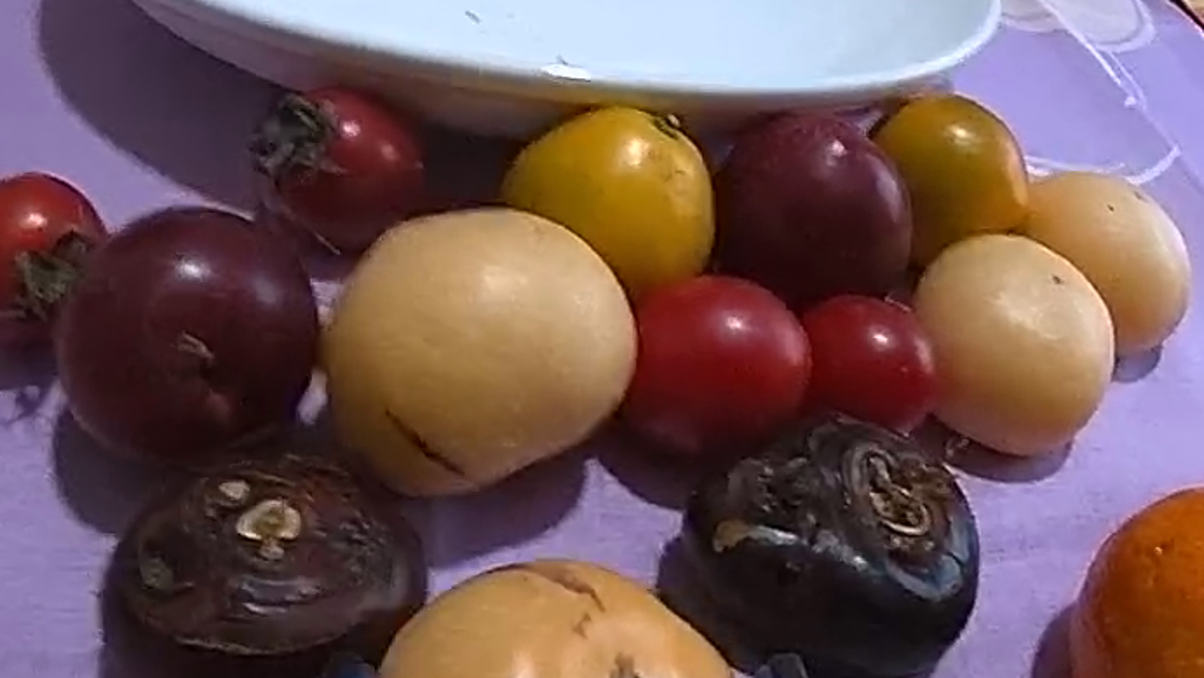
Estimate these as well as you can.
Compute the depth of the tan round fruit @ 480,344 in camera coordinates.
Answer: 13.9 cm
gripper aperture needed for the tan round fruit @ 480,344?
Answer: 4.4 cm
